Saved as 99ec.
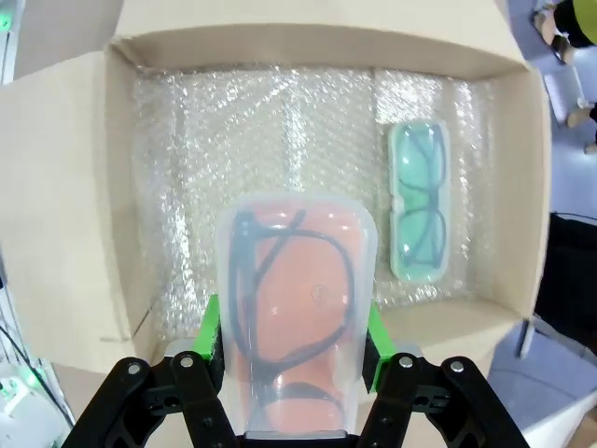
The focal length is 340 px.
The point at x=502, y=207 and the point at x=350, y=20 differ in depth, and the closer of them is the point at x=350, y=20.
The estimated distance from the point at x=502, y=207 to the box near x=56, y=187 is 0.40m.
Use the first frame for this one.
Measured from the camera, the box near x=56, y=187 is 0.19m away.
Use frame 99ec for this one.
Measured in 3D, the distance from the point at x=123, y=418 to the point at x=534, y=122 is 0.36m.
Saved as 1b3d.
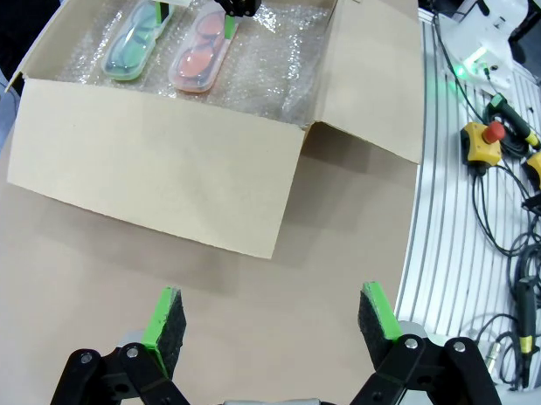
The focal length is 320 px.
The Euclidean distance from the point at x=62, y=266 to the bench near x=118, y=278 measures 0.08m.
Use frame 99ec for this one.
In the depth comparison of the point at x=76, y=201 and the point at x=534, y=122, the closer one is the point at x=76, y=201.
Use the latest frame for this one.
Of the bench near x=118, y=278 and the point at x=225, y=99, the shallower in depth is the bench near x=118, y=278.
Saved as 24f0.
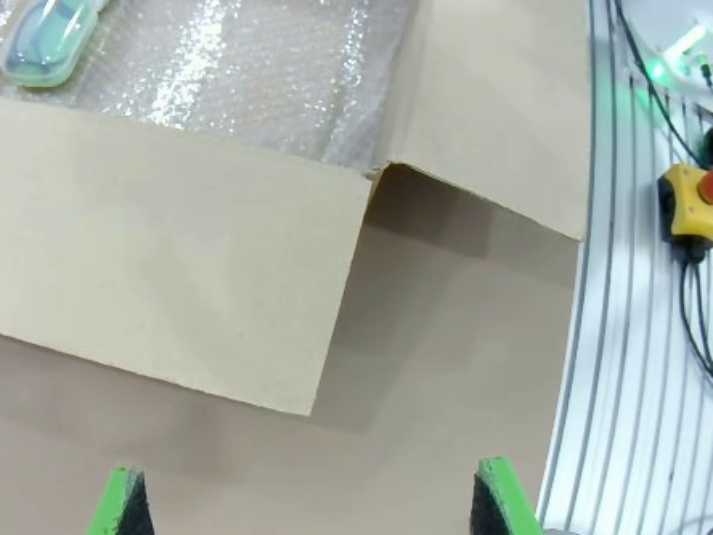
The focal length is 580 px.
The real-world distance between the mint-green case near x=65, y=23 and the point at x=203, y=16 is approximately 0.11m.
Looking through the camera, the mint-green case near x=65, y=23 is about 0.38m away.
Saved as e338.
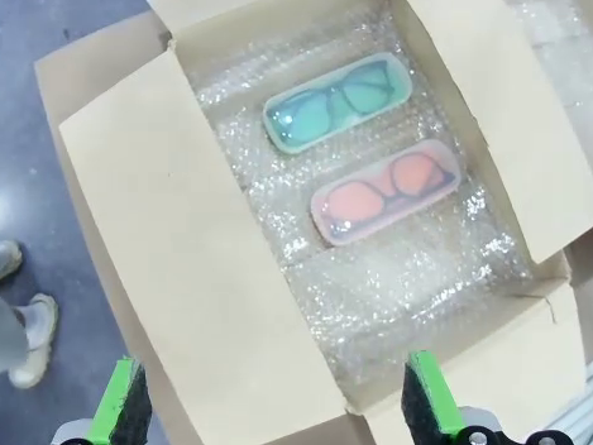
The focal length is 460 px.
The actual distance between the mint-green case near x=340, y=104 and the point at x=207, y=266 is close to 0.22m.
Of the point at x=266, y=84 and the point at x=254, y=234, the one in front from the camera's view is the point at x=254, y=234.
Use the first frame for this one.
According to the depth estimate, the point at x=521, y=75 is 0.25m from the camera.
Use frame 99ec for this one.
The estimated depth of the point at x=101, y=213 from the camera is 0.20m.
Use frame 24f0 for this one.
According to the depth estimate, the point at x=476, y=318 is 0.39m from the camera.
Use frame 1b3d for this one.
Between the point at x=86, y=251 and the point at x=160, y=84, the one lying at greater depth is the point at x=160, y=84.
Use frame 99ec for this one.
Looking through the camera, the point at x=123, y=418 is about 0.08m away.
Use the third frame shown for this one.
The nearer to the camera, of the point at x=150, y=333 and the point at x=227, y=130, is the point at x=150, y=333.
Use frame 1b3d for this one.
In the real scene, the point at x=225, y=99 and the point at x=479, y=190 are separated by 0.55m, point to point.
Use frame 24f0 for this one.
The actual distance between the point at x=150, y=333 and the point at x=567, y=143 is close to 0.27m.
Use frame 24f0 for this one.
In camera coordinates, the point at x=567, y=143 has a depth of 0.34m.
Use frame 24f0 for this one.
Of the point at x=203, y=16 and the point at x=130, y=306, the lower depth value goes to the point at x=130, y=306.
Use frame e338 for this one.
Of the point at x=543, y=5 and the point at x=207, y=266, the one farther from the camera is the point at x=543, y=5.
